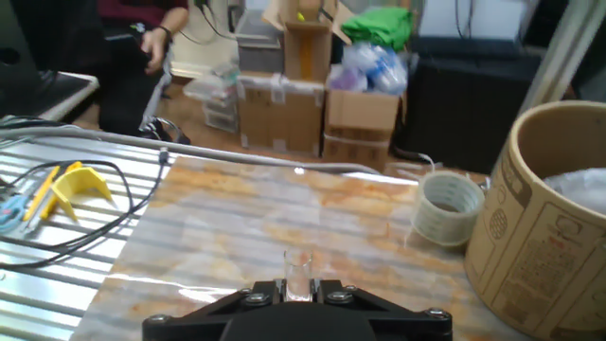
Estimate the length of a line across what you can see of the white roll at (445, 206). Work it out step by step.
True size ~ 10.5 cm
Opposite edges: (432, 240), (458, 175)
Size in pixels = sqrt((458 - 432)**2 + (240 - 175)**2) = 70 px
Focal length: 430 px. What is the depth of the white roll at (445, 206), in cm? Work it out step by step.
Depth = focal length * true size / size in pixels = 430 * 10.5 / 70 = 64.5 cm
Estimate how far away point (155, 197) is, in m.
0.70
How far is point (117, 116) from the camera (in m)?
1.35
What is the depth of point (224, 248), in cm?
62.1
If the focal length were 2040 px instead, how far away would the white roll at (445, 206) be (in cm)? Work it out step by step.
Depth = focal length * true size / size in pixels = 2040 * 10.5 / 70 = 306.0 cm
